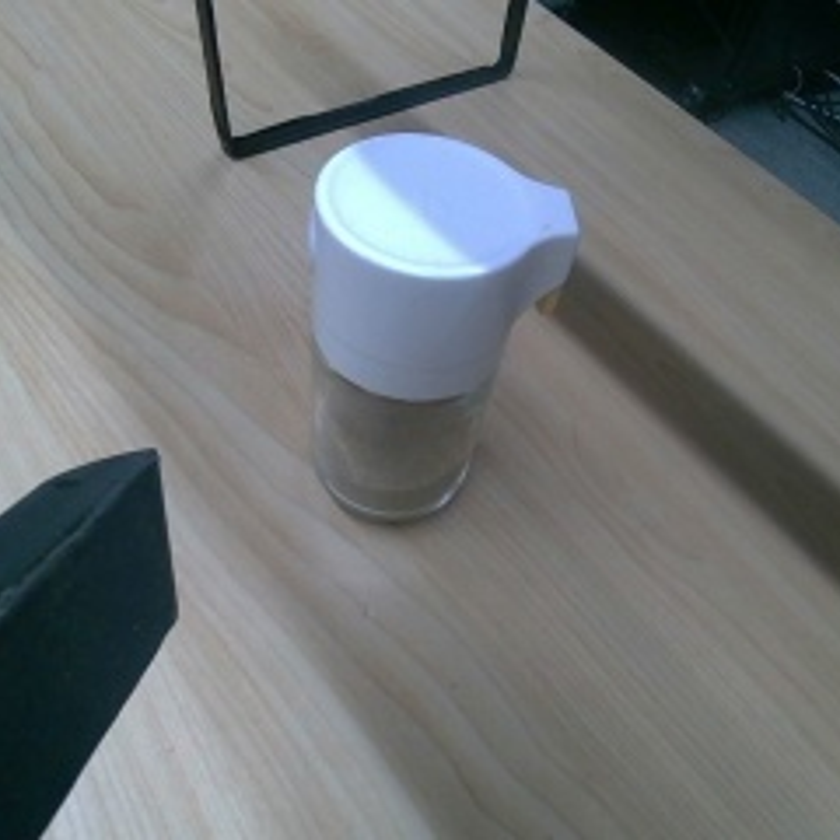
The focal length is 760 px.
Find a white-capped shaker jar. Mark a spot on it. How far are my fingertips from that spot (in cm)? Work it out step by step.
Where the fingertips would meet: at (513, 464), depth ~ 11.2 cm
White-capped shaker jar: at (442, 236), depth ~ 21.3 cm
Forward = object depth - fingertip depth = 21.3 - 11.2 = 10.1 cm
Right of the fingertips ~ -1.2 cm
Down from the fingertips ~ -5.8 cm
Total distance = sqrt(forward**2 + right**2 + down**2) = sqrt(10.1**2 + (-1.2)**2 + (-5.8)**2) = 11.7 cm
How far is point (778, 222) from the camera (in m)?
0.463
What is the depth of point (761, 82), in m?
1.928
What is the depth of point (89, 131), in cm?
40.9
